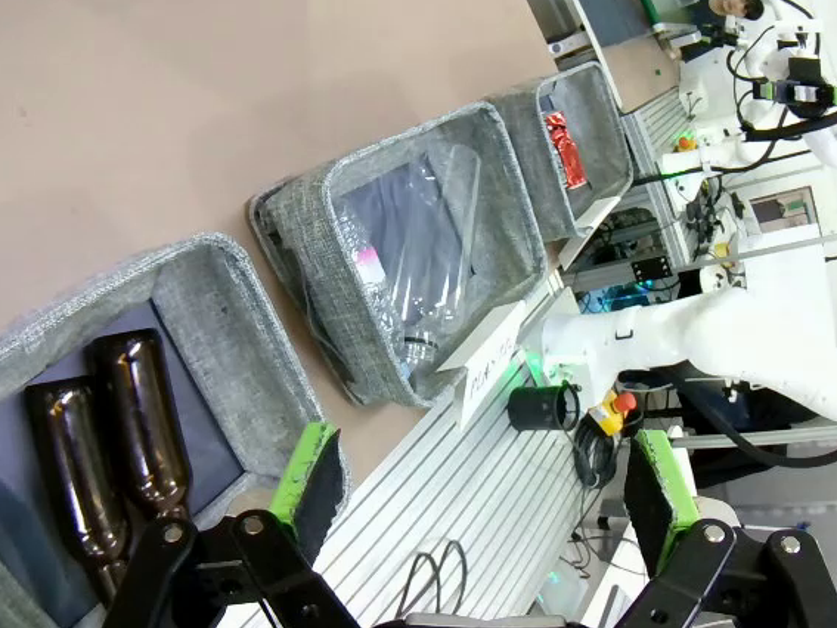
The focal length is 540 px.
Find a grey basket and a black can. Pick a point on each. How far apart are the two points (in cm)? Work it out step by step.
Grey basket: at (293, 217), depth ~ 40.7 cm
Black can: at (535, 407), depth ~ 90.1 cm
Gap in the image plane ~ 36.3 cm
Depth gap = 90.1 - 40.7 = 49.4 cm
Total distance = sqrt(gap in the image plane**2 + depth gap**2) = sqrt(36.3**2 + 49.4**2) = 61.3 cm
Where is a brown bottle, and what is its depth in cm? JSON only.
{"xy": [76, 476], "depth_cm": 27.7}
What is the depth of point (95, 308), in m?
0.284
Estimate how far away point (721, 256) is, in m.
1.872
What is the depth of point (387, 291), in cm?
54.3
